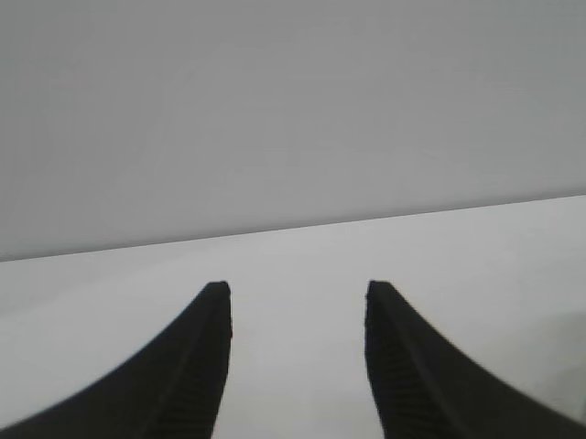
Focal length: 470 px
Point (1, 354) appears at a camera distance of 40.1 centimeters.
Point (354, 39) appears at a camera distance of 43.2 centimeters.
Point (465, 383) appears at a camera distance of 7.6 centimeters.
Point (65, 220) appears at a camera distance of 49.5 centimeters.
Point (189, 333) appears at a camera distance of 9.2 centimeters.
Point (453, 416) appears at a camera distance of 6.5 centimeters.
